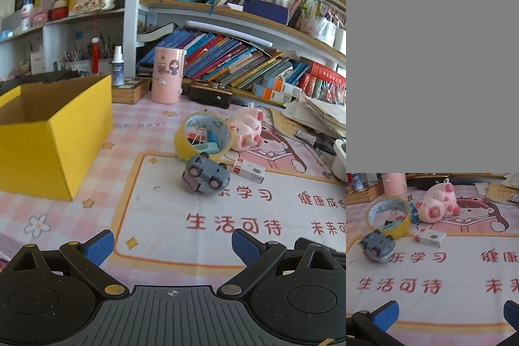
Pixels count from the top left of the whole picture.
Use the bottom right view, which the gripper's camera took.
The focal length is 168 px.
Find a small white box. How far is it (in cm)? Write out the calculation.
Location: (430, 239)
Endpoints: (414, 234), (444, 240)
Span in the image = √((444 - 414)² + (240 - 234)²) = 31 px
Real span ≈ 6.0 cm
Depth = focal length · real span / span in the image = 168 · 6.0 / 31 = 32.5 cm
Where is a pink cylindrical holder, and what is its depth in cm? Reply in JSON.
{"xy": [393, 173], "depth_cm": 48.7}
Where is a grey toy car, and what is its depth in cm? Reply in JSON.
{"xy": [378, 247], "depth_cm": 25.0}
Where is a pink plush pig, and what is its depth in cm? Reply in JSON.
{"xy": [437, 206], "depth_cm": 34.7}
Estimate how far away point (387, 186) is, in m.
0.516
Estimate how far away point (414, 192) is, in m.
0.555
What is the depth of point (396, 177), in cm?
50.1
